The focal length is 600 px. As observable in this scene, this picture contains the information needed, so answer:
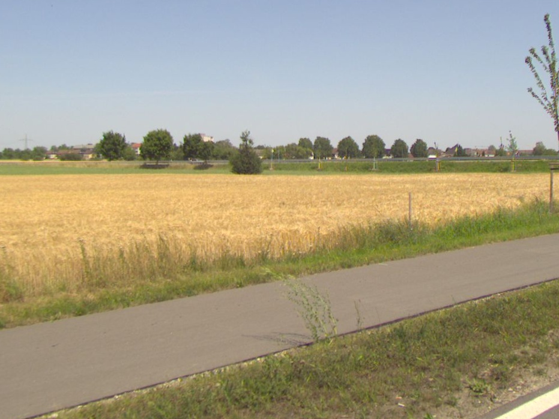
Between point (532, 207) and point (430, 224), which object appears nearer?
point (430, 224)

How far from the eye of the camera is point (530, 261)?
11.0 meters

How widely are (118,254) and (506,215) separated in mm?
11068

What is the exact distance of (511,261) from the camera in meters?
11.0

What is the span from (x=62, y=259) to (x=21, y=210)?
1337 centimetres

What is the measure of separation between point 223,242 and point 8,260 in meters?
3.90

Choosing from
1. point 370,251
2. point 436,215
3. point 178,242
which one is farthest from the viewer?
point 436,215

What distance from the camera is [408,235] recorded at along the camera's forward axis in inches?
550

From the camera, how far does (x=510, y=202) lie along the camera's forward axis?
19486mm

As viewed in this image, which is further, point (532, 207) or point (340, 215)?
point (532, 207)

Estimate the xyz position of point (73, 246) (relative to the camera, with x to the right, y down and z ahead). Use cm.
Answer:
(-355, 60, 1044)

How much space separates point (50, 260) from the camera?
9.78 metres

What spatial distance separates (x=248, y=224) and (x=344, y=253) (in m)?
2.84

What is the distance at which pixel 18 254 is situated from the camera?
9.85 metres

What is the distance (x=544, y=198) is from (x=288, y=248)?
1219 cm

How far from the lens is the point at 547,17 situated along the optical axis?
63.7 ft

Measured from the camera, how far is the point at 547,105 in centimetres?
1989

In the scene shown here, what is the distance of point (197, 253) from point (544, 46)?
13807 millimetres

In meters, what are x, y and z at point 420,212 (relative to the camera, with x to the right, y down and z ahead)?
(3.59, 0.07, 15.23)

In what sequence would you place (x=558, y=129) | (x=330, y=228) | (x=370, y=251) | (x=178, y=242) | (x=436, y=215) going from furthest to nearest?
(x=558, y=129)
(x=436, y=215)
(x=330, y=228)
(x=370, y=251)
(x=178, y=242)

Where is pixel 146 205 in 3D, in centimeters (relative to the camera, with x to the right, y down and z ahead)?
(-502, -15, 2283)

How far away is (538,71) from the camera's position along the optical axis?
1953cm

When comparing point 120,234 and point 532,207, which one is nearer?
point 120,234
